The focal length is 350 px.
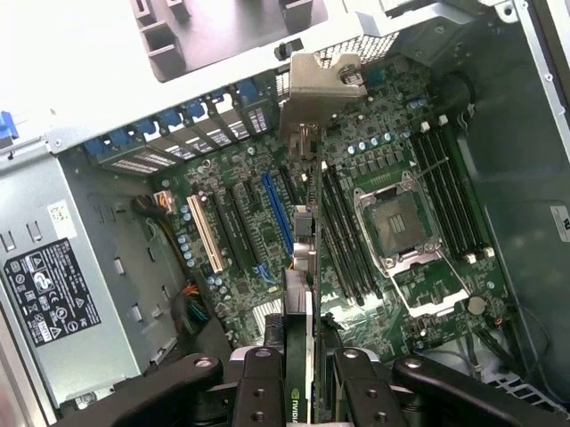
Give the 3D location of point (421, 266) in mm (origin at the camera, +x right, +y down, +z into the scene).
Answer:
(149, 53, 379)

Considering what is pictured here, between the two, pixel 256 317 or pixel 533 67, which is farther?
pixel 256 317

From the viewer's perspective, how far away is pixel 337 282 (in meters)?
0.382

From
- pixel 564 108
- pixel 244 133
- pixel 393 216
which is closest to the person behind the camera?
pixel 564 108

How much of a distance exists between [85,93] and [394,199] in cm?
36.6

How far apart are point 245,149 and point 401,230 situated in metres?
0.191

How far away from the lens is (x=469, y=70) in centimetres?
31.2

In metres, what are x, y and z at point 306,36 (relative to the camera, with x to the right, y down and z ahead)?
(0.015, -0.119, 0.229)

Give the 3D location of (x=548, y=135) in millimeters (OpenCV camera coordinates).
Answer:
(186, -58, 245)

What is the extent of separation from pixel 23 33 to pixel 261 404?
49.9 cm

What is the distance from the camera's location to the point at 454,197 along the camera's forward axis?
1.230 ft

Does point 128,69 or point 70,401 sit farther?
point 128,69

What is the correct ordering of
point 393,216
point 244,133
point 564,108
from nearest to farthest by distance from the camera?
point 564,108
point 244,133
point 393,216

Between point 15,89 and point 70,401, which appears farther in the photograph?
point 15,89

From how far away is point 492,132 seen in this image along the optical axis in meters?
0.312

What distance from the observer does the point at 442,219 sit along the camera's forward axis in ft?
1.235

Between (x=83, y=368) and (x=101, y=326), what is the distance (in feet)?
0.107

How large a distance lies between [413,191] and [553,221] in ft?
0.424

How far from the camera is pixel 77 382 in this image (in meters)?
0.242

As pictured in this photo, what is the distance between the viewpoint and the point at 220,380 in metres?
0.096

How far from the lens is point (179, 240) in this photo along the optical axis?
377 millimetres

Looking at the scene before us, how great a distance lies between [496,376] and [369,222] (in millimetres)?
230

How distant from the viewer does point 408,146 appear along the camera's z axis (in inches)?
14.84
